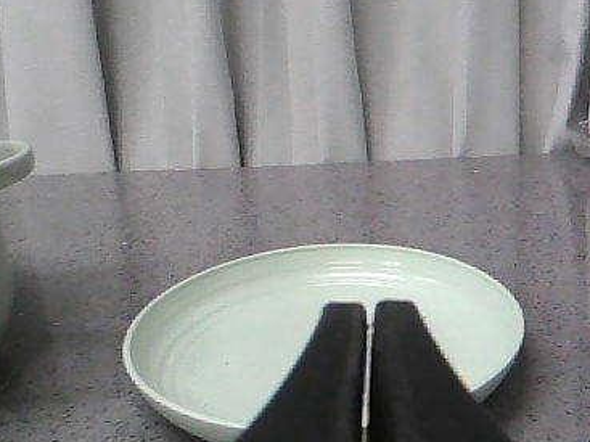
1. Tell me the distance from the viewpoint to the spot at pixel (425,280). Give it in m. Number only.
0.463
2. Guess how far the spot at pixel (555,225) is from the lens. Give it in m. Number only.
0.584
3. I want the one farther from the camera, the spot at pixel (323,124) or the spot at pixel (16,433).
spot at pixel (323,124)
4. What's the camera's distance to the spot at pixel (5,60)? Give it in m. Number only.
0.781
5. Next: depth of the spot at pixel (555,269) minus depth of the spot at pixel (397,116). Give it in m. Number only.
-0.274
